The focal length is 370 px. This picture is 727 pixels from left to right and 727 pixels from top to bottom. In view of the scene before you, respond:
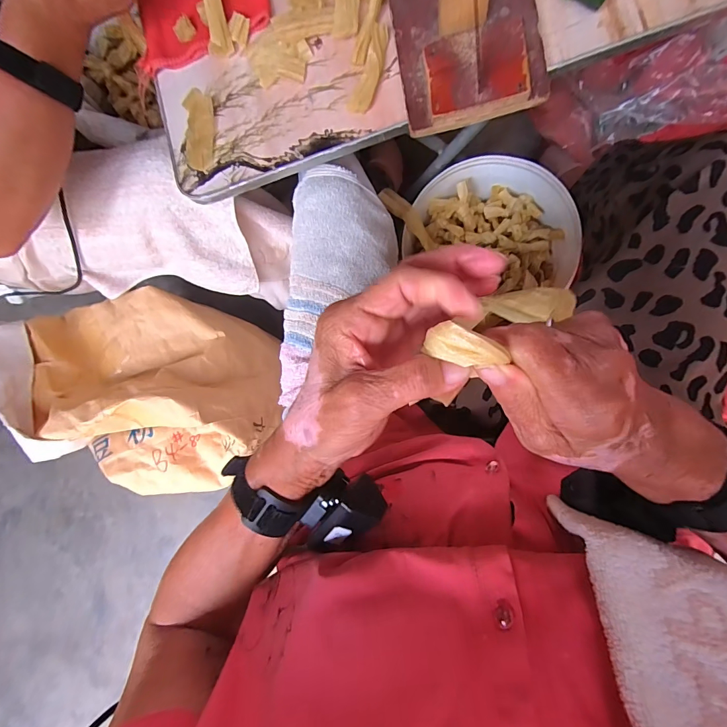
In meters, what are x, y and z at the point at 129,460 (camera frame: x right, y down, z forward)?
(-0.370, 0.157, 0.592)

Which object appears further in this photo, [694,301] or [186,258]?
[186,258]

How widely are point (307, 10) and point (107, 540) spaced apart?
1195mm

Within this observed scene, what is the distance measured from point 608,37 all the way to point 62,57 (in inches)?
19.29

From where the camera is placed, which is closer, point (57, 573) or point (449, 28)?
point (449, 28)

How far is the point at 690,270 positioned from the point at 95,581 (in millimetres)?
1390

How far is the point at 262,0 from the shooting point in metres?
0.39

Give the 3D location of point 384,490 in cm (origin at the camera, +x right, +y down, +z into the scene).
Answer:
(1.8, 10.3, 29.5)

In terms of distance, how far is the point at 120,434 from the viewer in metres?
0.61

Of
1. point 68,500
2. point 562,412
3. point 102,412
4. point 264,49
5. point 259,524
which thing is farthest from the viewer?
point 68,500

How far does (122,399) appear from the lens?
522 millimetres

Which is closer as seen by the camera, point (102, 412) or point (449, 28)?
point (449, 28)

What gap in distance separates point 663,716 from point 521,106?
40.5 centimetres

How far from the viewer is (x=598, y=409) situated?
0.15m

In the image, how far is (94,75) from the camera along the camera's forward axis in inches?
22.68

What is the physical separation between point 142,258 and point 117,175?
0.387 feet

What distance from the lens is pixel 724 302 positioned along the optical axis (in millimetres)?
318

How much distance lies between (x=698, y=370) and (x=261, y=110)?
0.48 meters

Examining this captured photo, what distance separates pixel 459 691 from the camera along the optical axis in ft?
0.59

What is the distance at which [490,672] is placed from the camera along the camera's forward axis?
0.18m

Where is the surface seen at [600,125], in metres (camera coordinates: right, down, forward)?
(0.445, -0.443, 0.701)

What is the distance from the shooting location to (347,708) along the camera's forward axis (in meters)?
0.18

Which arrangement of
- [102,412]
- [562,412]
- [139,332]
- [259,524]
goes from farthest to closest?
1. [139,332]
2. [102,412]
3. [259,524]
4. [562,412]
